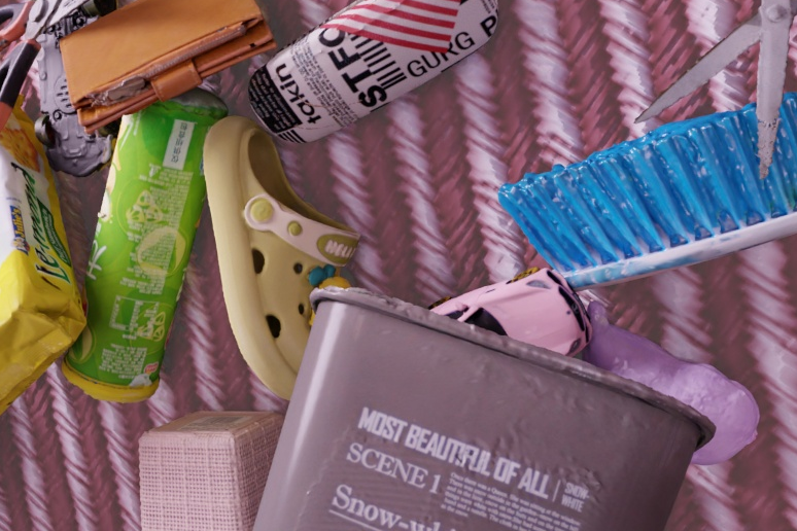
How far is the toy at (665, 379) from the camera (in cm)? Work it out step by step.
Opposite edges: (588, 301), (742, 449)
Actual size across the view ≈ 12.1 cm
Size in the image = sqrt((742 - 588)^2 + (449 - 301)^2) = 214 px
Focal length ≈ 940 px
Depth = focal length * actual size / size in the image = 940 * 12.1 / 214 = 53.1 cm
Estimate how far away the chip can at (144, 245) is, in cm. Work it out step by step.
Opposite edges: (182, 93), (102, 401)
Actual size across the view ≈ 22.1 cm
Size in the image = sqrt((182 - 102)^2 + (401 - 93)^2) = 318 px
Depth = focal length * actual size / size in the image = 940 * 22.1 / 318 = 65.3 cm
